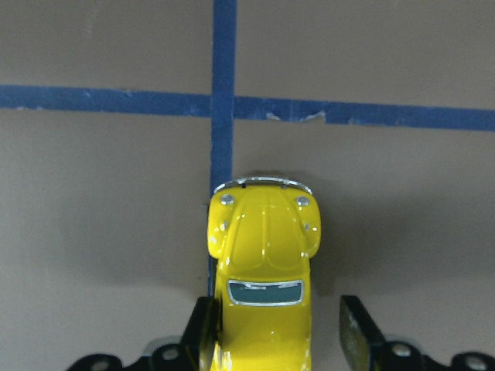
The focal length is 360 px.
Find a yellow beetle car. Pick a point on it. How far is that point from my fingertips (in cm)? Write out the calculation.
Where the fingertips would meet: pixel (277, 315), depth ≈ 16.0 cm
Yellow beetle car: pixel (264, 219), depth ≈ 13.5 cm
Forward = object depth - fingertip depth = 13.5 - 16.0 = -2.5 cm
Right of the fingertips ≈ -0.7 cm
Down from the fingertips ≈ -4.5 cm
Straight-line distance = √(forward² + right² + down²) = √((-2.5)² + (-0.7)² + (-4.5)²) = 5.2 cm
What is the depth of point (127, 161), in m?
0.161
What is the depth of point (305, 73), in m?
0.160
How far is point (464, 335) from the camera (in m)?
0.187
